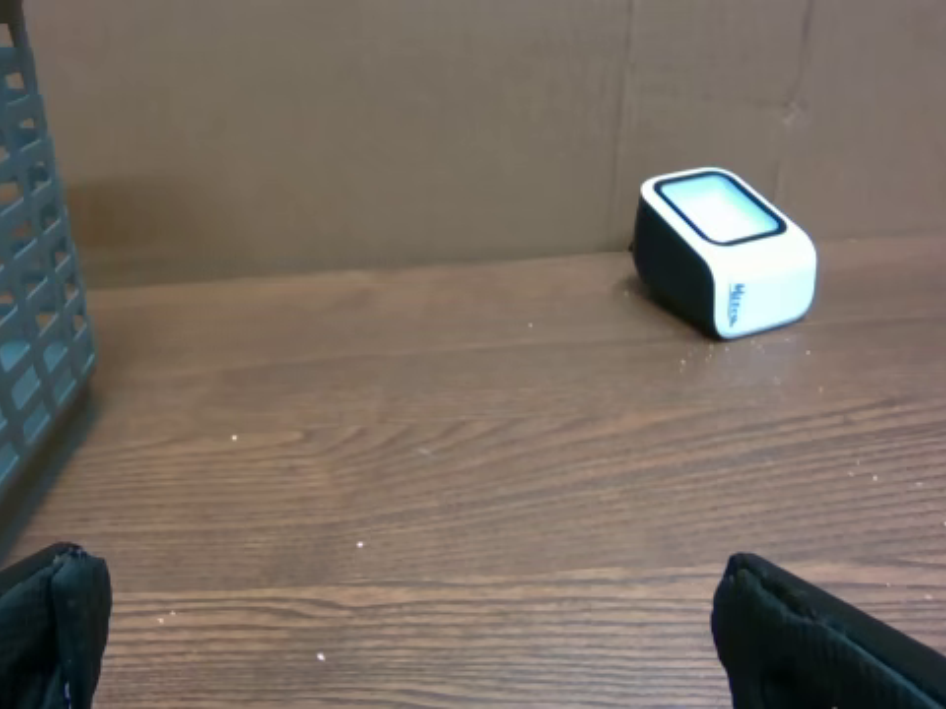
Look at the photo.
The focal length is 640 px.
> Where should a robot be, right or left of the scanner, to pull it away from the side edge of the picture it's nearest?
Left.
> If the scanner were pushed a little toward the left edge of the frame, would it get farther from the centre?
No.
